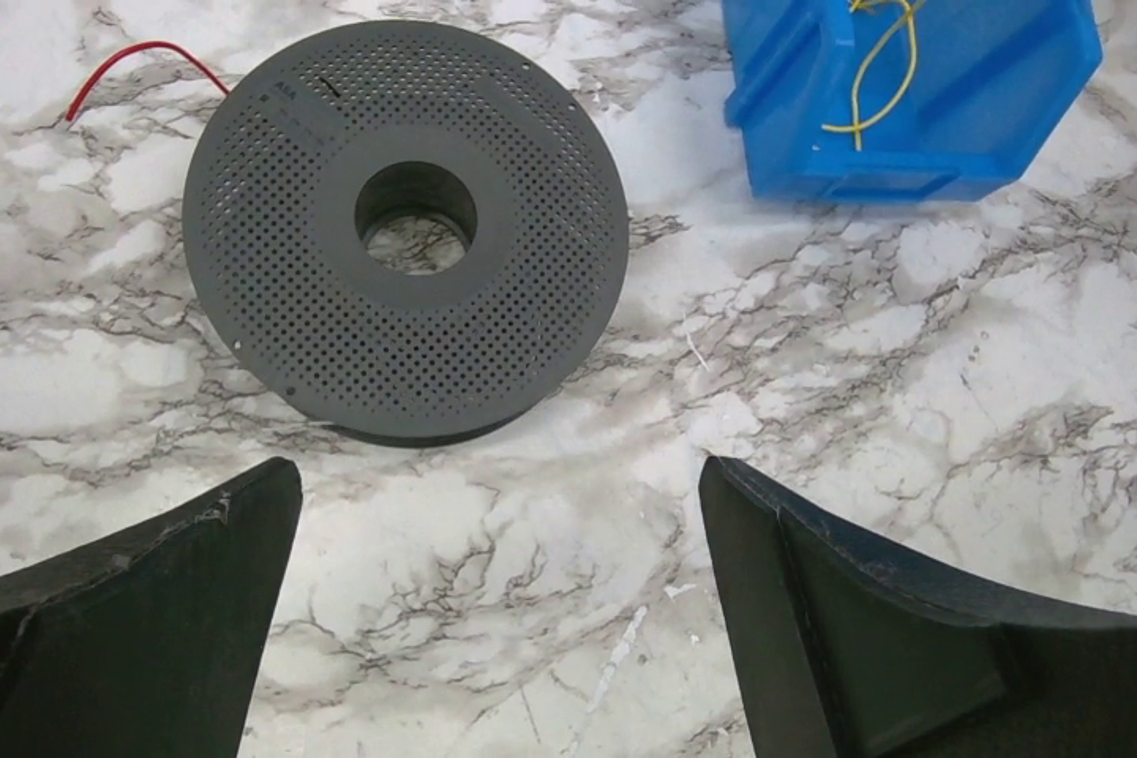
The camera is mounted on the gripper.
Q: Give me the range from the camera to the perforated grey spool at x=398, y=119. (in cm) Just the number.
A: 31.5
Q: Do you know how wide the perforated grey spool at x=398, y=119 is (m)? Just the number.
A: 0.197
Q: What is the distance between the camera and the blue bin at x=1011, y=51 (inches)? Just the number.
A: 15.0
